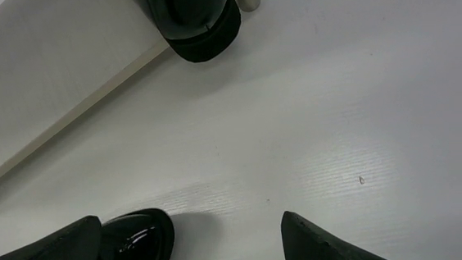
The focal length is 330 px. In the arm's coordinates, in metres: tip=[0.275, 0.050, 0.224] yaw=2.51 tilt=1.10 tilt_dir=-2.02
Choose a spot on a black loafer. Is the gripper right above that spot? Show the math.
Black loafer: pixel (137, 244)
Going straight down, the gripper lands at: (262, 232)
Offset right in the image ≈ -0.103 m
Offset up in the image ≈ -0.011 m
Image right, in the arm's axes = (cos(yaw), sin(yaw)) = (cos(2.51), sin(2.51)) = (-0.807, 0.590)
Image up, in the arm's axes = (-sin(yaw), cos(yaw)) = (-0.590, -0.807)
Move = offset right × image right + offset up × image up = -0.103 × (-0.807, 0.590) + (-0.011) × (-0.590, -0.807) = (0.090, -0.052) m
New position = tip + move = (0.275, 0.050) + (0.090, -0.052) = (0.365, -0.002) m
Length of the move = √(0.090² + (-0.052)²) = 0.104 m
Lined up (within 0.02 m)? 0.104 ≥ 0.02, so no
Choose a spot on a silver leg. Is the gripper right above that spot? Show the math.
Silver leg: pixel (247, 0)
Going straight down, the gripper lands at: (262, 232)
Offset right in the image ≈ 0.001 m
Offset up in the image ≈ 0.247 m
Image right, in the arm's axes = (cos(yaw), sin(yaw)) = (cos(2.51), sin(2.51)) = (-0.807, 0.590)
Image up, in the arm's axes = (-sin(yaw), cos(yaw)) = (-0.590, -0.807)
Move = offset right × image right + offset up × image up = 0.001 × (-0.807, 0.590) + 0.247 × (-0.590, -0.807) = (-0.147, -0.199) m
New position = tip + move = (0.275, 0.050) + (-0.147, -0.199) = (0.128, -0.149) m
Length of the move = √((-0.147)² + (-0.199)²) = 0.247 m
Lined up (within 0.02 m)? 0.247 ≥ 0.02, so no
